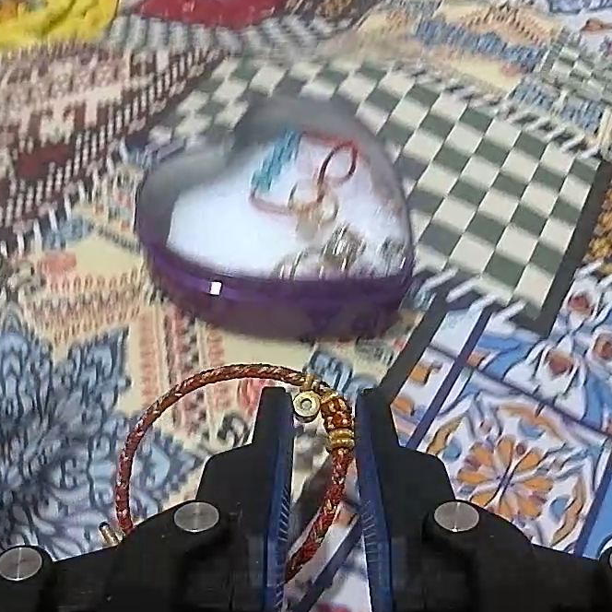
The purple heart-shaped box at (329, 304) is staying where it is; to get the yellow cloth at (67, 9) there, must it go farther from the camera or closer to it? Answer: closer
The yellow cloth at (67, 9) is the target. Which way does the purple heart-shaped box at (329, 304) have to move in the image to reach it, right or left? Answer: left
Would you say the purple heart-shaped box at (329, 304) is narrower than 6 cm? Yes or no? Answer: no
